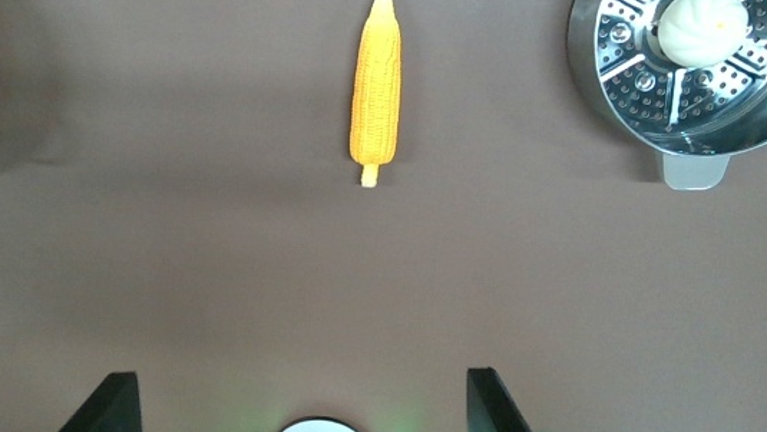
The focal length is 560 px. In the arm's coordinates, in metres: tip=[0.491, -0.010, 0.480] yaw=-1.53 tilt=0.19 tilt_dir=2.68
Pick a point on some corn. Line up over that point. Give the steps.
Corn: at (377, 76)
Spot straight below the gripper: (364, 118)
Error right in the image ≈ 0.014 m
Error up in the image ≈ 0.042 m
Image right, in the arm's axes = (cos(yaw), sin(yaw)) = (cos(-1.53), sin(-1.53)) = (0.041, -0.999)
Image up, in the arm's axes = (-sin(yaw), cos(yaw)) = (0.999, 0.041)
Move = error right × image right + error up × image up = 0.014 × (0.041, -0.999) + 0.042 × (0.999, 0.041) = (0.043, -0.012) m
Target = tip + move = (0.491, -0.010) + (0.043, -0.012) = (0.534, -0.022) m
Length of the move = √(0.043² + (-0.012)²) = 0.045 m
Lined up already (within 0.02 m)? 0.045 ≥ 0.02, so no
